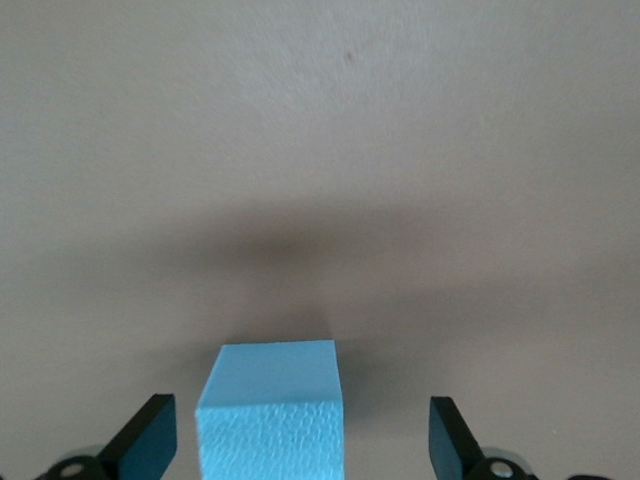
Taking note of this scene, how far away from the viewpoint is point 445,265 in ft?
0.700

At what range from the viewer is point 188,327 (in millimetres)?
216

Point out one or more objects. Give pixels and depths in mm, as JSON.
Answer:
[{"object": "blue block", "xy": [269, 422], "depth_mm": 152}]

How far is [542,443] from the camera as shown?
23.8 cm

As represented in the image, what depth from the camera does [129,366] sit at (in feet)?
0.722

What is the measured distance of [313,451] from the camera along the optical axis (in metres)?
0.155

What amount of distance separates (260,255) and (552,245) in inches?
5.74

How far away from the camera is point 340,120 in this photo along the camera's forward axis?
195 millimetres

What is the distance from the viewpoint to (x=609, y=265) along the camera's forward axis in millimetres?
215

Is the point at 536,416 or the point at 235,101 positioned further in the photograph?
the point at 536,416

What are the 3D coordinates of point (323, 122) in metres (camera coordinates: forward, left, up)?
(0.195, -0.002, 0.053)

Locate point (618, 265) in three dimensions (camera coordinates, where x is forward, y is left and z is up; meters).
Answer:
(0.215, -0.153, -0.013)

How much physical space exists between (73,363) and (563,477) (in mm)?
277

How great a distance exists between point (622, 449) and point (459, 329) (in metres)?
0.127

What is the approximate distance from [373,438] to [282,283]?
101 mm

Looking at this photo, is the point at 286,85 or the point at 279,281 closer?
the point at 286,85

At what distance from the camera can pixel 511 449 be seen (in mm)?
237

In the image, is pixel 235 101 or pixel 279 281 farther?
pixel 279 281
